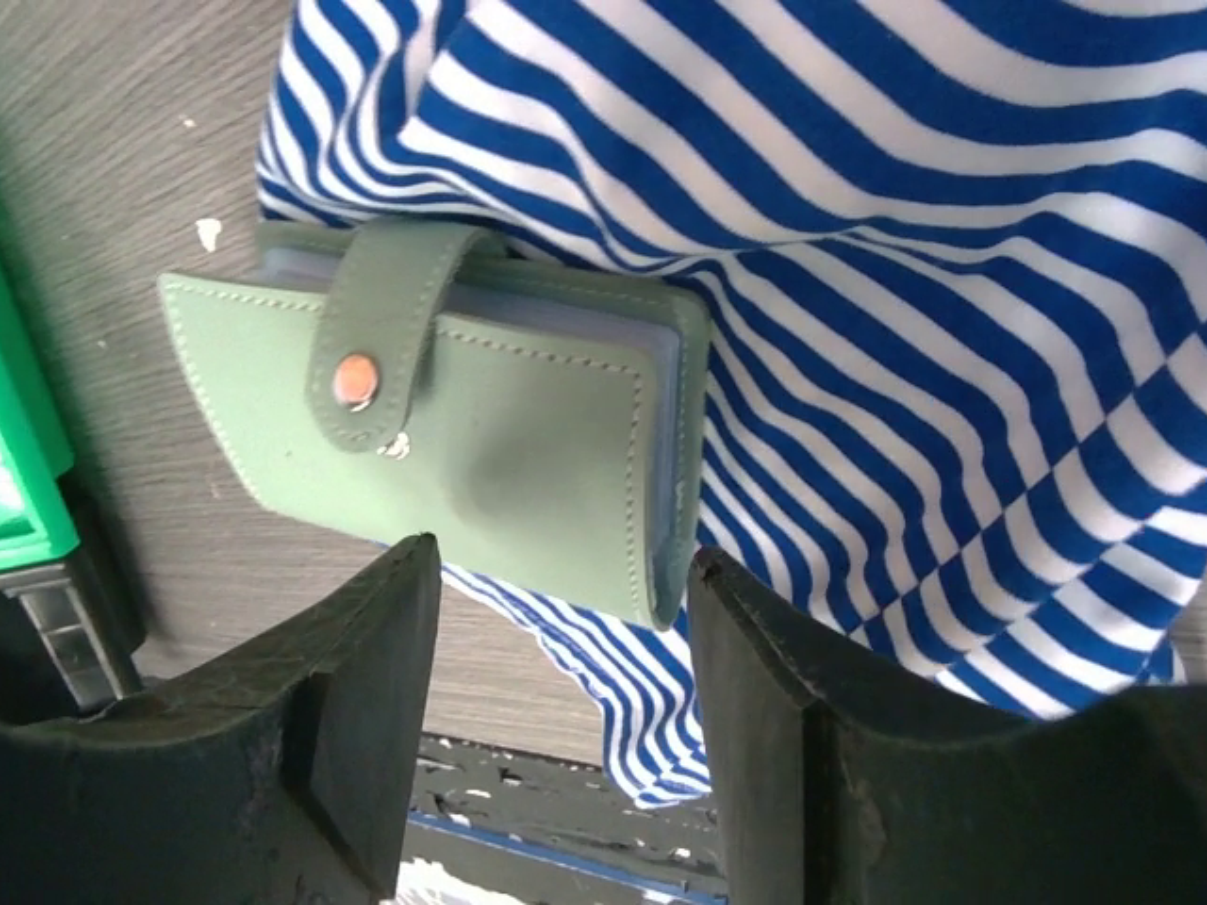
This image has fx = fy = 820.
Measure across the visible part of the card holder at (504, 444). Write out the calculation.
Actual size ≈ 11.0 cm
Edges: (162, 309), (699, 468)
Size in the image = √((699 - 162)² + (468 - 309)²) = 560 px
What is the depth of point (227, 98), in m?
0.171
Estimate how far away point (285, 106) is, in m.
0.143
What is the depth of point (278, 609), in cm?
30.6
